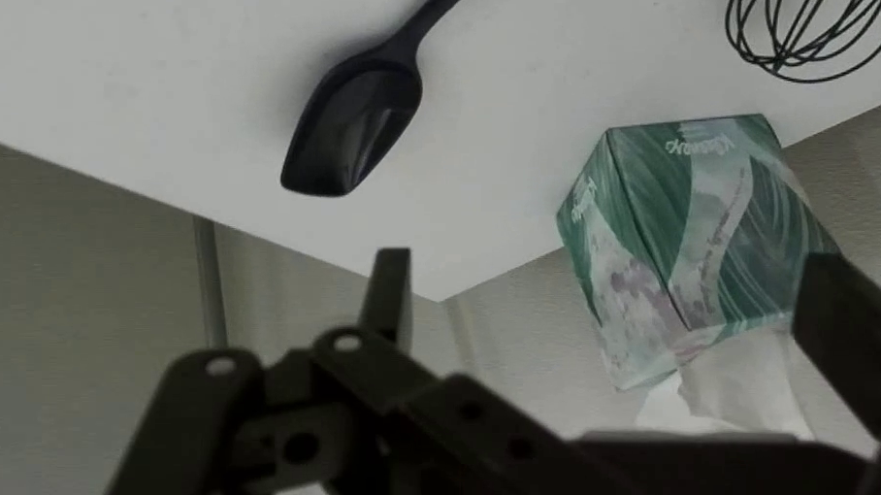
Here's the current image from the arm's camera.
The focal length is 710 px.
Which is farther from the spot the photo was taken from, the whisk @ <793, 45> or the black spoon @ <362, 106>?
I'd go with the whisk.

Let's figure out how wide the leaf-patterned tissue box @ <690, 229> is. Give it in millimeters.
My estimate is 149 mm.

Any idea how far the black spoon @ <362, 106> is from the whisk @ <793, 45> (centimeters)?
I get 22.2 cm.

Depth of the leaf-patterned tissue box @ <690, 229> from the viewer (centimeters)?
Roughly 40.1 cm from the viewpoint.

